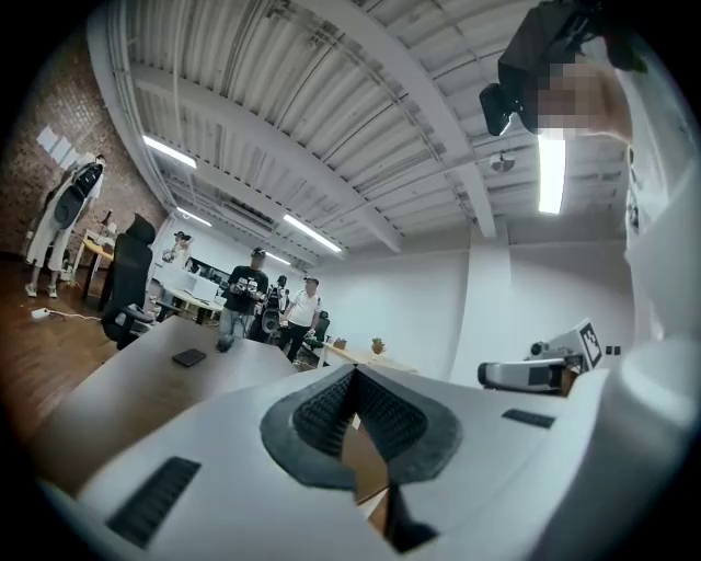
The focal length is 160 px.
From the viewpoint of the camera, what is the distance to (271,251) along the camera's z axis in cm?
513.7

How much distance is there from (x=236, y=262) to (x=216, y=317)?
2084 millimetres

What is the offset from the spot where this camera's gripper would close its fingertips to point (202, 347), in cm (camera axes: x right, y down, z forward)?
(-73.3, 26.0, 50.0)

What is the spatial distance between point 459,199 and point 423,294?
1.49 metres

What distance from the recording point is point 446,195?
1920mm

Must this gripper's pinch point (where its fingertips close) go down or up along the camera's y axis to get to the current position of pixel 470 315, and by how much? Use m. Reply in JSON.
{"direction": "down", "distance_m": 0.333}

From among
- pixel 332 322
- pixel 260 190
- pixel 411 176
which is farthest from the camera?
pixel 332 322

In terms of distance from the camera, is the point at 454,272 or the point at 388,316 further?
the point at 388,316

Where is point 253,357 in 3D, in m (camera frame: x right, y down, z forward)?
(-0.559, 0.424, 0.814)

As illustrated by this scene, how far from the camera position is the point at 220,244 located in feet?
15.20

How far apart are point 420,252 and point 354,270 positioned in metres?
1.65

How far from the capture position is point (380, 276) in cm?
331.8

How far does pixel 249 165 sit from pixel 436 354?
429.0cm

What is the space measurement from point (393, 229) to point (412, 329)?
1783 millimetres

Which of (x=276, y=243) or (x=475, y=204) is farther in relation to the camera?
(x=276, y=243)

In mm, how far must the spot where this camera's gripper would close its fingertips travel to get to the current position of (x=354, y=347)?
3353

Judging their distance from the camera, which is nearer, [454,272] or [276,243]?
[454,272]

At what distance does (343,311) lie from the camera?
3755mm

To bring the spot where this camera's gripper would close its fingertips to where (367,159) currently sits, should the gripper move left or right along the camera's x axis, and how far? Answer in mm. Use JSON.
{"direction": "right", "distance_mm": 182}

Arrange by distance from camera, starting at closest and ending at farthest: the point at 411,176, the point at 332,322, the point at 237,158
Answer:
the point at 411,176, the point at 237,158, the point at 332,322

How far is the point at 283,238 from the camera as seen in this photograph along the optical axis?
4.85 metres

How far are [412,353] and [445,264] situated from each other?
148.7cm

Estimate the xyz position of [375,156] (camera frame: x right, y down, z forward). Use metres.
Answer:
(0.277, -1.547, 1.724)

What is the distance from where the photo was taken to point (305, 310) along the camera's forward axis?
7.865 ft

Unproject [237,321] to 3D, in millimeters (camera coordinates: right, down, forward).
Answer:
(-1268, 425, 1594)

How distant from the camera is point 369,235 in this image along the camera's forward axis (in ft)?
11.34

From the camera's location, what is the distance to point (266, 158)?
2.08 m
